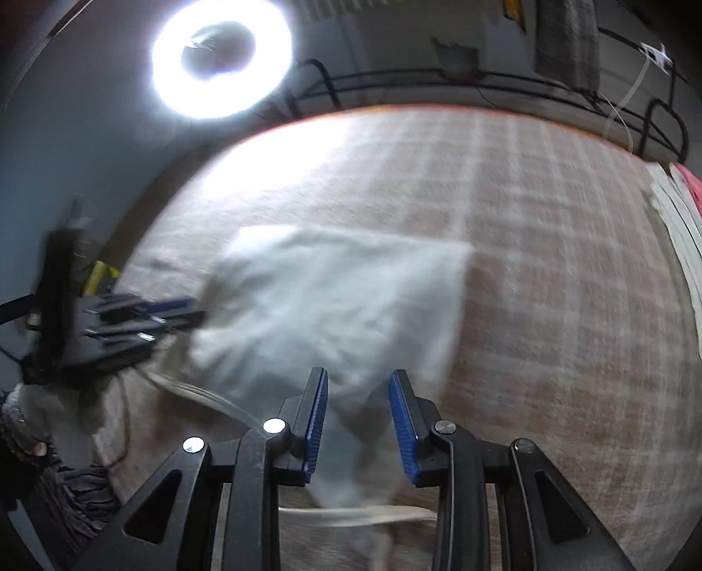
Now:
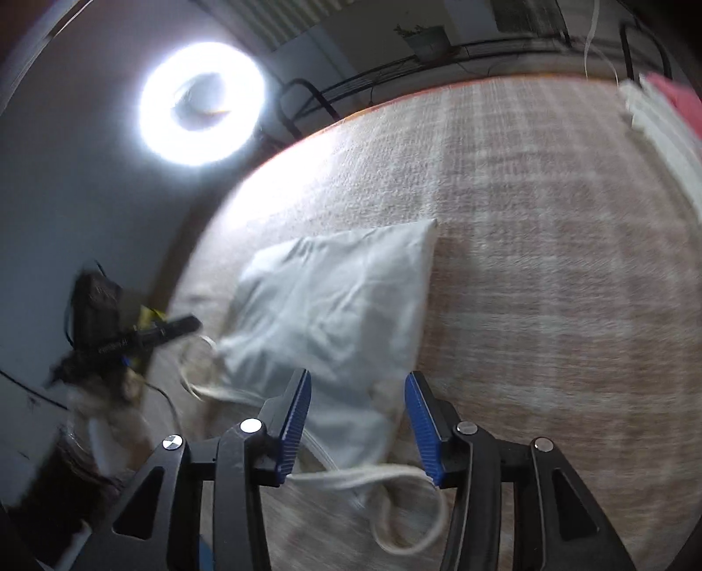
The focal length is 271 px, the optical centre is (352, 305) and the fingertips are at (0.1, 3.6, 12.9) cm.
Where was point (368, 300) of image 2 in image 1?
[397, 320]
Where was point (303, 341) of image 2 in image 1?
[306, 353]
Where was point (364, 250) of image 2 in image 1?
[391, 260]
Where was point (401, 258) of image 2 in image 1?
[439, 280]
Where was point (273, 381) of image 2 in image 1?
[259, 389]
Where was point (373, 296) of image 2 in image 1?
[403, 317]
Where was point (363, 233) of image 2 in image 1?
[389, 239]
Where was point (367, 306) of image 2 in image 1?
[394, 326]
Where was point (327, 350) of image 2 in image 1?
[338, 370]
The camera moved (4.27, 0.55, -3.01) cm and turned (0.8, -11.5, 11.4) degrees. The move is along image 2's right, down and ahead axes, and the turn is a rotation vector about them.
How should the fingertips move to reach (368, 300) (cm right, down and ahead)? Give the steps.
Same point in image 1: (397, 320)
Lens distortion: small
Without the rotation = (397, 320) rotated by (-0.8, 11.5, -11.4) degrees = (458, 309)
Disparity in x = 458 - 368 = 90 px
Pixels from centre = 458 - 352 = 106 px
Depth = (focal length * move right - pixels from centre * move ahead) / disparity = (271 * 4.27 - 106 * (-3.01)) / 90 = (1157.17 - (-319.06)) / 90 = 1476.23 / 90 = 16.4 cm
Right of the camera = (x - centre x) * depth / focal length = (368 - 352) * 16.4 / 271 = 1.0 cm
Down from the camera = (y - centre y) * depth / focal length = (300 - 305) * 16.4 / 271 = -0.3 cm
Offset = (right, down, depth) - fingertips = (1.0, -0.3, 16.4) - (0.1, 3.6, 12.9) = (0.9, -3.9, 3.5) cm
Would the fingertips close on that exact spot? no
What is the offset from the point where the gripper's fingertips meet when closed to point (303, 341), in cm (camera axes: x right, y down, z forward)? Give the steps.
Same point in image 1: (306, 353)
Lens distortion: small
Without the rotation = (306, 353) rotated by (-0.8, 11.5, -11.4) degrees = (371, 359)
Disparity in x = 371 - 303 = 68 px
Pixels from centre = 371 - 352 = 19 px
Depth = (focal length * move right - pixels from centre * move ahead) / disparity = (271 * 4.27 - 19 * (-3.01)) / 68 = (1157.17 - (-57.19)) / 68 = 1214.36 / 68 = 17.9 cm
Right of the camera = (x - centre x) * depth / focal length = (303 - 352) * 17.9 / 271 = -3.2 cm
Down from the camera = (y - centre y) * depth / focal length = (341 - 305) * 17.9 / 271 = 2.4 cm
Offset = (right, down, depth) - fingertips = (-3.2, 2.4, 17.9) - (0.1, 3.6, 12.9) = (-3.3, -1.2, 5.0) cm
Would the fingertips close on that exact spot? no
